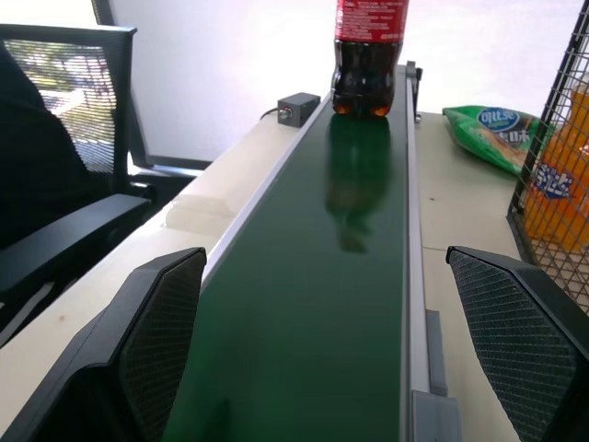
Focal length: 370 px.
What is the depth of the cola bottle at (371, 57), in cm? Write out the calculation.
Real size ≈ 5.4 cm
Edge pixels: (335, 55), (397, 59)
Apparent size = √((397 - 335)² + (59 - 55)²) = 62 px
Distance from the camera = focal length × real size / apparent size = 370 × 5.4 / 62 = 32.2 cm
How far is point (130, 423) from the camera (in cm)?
6.1
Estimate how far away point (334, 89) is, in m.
0.339
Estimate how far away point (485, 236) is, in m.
0.304
